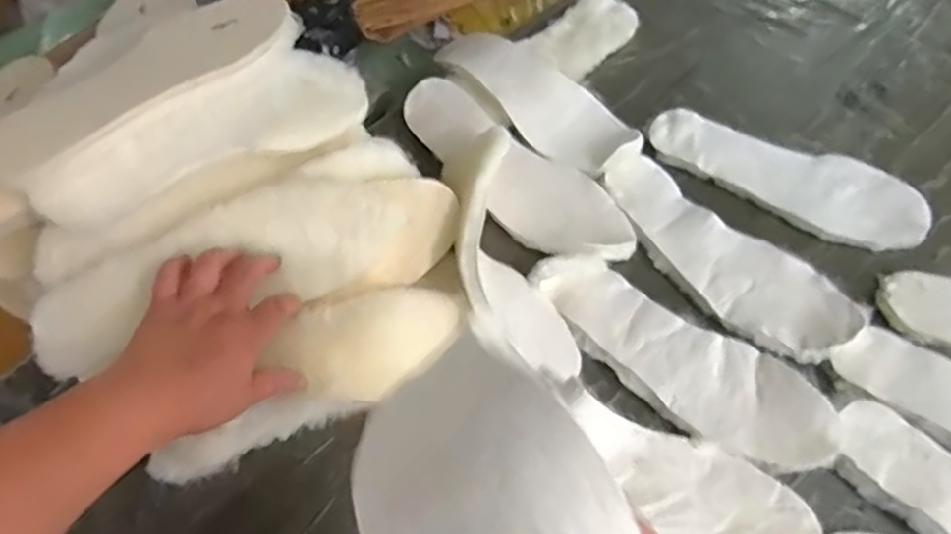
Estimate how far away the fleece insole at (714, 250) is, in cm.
64.3
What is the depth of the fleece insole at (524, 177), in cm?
68.1
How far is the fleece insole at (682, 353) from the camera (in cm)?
59.0
